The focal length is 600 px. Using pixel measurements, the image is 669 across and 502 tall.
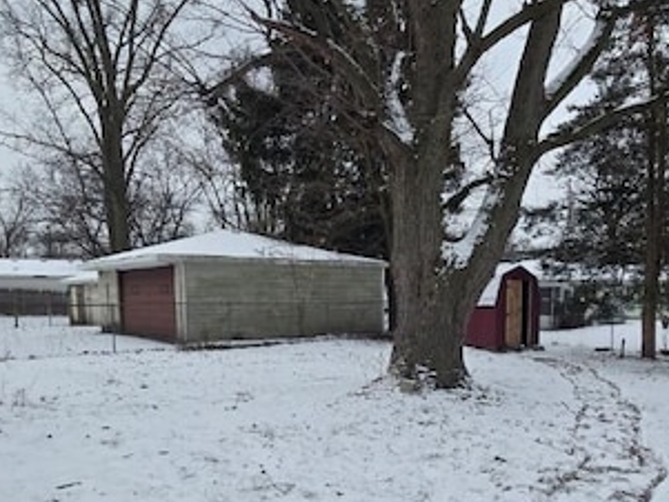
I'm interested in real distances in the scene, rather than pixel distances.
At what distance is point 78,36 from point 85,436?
20.6 metres

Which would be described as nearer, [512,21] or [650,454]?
[650,454]

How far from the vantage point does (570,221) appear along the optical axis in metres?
16.4

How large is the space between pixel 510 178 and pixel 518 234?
1072 centimetres

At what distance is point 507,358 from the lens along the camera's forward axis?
535 inches

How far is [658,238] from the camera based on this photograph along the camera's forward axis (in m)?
14.2

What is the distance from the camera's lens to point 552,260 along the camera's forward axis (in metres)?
17.1

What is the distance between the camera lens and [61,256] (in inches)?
2074

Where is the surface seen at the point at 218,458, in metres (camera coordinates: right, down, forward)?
(-1.01, 1.84, 5.04)

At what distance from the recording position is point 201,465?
4842mm

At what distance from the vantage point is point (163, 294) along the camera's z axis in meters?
17.5

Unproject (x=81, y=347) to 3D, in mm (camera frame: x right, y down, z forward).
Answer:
(-6734, 2690, 16045)

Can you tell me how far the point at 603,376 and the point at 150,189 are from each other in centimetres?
2813

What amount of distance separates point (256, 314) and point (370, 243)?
5.63 meters

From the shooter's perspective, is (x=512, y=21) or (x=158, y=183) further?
(x=158, y=183)

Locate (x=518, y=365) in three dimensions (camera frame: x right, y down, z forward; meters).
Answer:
(3.93, 2.47, 12.22)

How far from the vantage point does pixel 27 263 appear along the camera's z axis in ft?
145

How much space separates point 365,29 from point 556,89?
8.94ft

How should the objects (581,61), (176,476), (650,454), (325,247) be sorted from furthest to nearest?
(325,247), (581,61), (650,454), (176,476)

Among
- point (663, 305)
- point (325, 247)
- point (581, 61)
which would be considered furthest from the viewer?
point (325, 247)

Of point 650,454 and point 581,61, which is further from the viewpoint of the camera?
point 581,61

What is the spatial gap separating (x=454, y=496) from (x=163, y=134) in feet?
74.8

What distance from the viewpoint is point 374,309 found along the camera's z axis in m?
19.3
